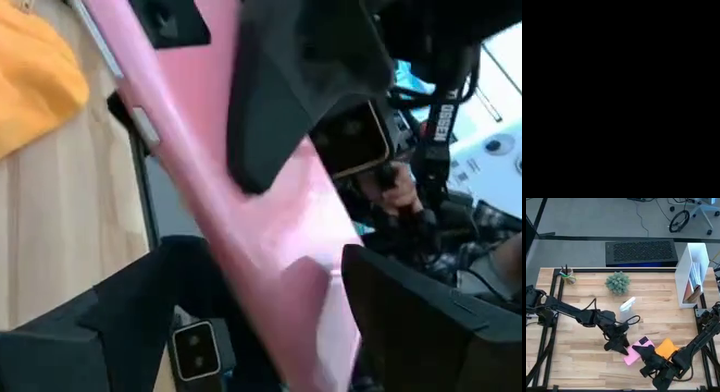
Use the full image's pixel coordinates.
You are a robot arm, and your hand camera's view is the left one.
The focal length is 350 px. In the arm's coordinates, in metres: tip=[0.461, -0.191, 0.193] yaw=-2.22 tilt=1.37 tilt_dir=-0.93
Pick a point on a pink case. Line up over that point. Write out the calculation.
Pink case: at (250, 200)
Spot straight below the gripper: (263, 260)
Error right in the image ≈ -0.020 m
Error up in the image ≈ 0.002 m
Image right, in the arm's axes = (cos(yaw), sin(yaw)) = (cos(-2.22), sin(-2.22)) = (-0.605, -0.797)
Image up, in the arm's axes = (-sin(yaw), cos(yaw)) = (0.797, -0.605)
Move = error right · image right + error up · image up = -0.020 · (-0.605, -0.797) + 0.002 · (0.797, -0.605) = (0.014, 0.015) m
Goal = tip + move = (0.461, -0.191) + (0.014, 0.015) = (0.475, -0.176) m
Length of the move = √(0.014² + 0.015²) = 0.021 m
Lined up before the move (within 0.02 m)? 0.021 ≥ 0.02, so no
